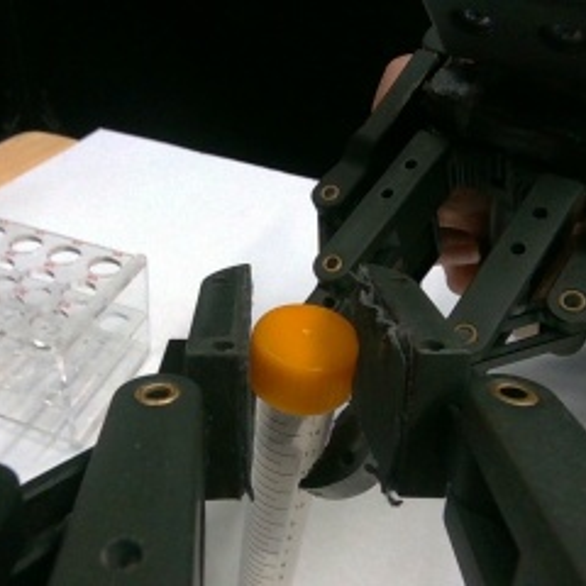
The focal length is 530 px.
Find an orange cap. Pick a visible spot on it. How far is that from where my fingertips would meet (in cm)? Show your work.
Where the fingertips would meet: pixel (299, 328), depth ≈ 11.4 cm
Orange cap: pixel (301, 338), depth ≈ 9.0 cm
Ahead = object depth - fingertip depth = 9.0 - 11.4 = -2.4 cm
Right of the fingertips ≈ -0.2 cm
Down from the fingertips ≈ 0.0 cm
Straight-line distance = √(ahead² + right² + down²) = √((-2.4)² + (-0.2)² + 0.0²) = 2.4 cm
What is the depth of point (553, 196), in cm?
12.0
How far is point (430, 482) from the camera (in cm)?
7.7
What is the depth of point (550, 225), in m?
0.117
